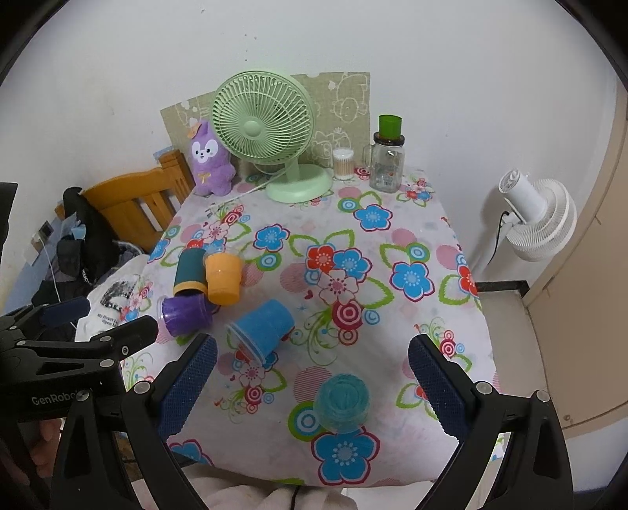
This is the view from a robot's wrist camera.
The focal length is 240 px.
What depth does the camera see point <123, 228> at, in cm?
82.9 cm

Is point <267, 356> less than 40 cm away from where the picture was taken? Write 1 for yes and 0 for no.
1

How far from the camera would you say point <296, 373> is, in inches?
12.6 in

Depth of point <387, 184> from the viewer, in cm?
53.6 cm

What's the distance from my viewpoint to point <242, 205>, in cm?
58.9 cm

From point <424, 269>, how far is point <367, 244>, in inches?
4.7 in

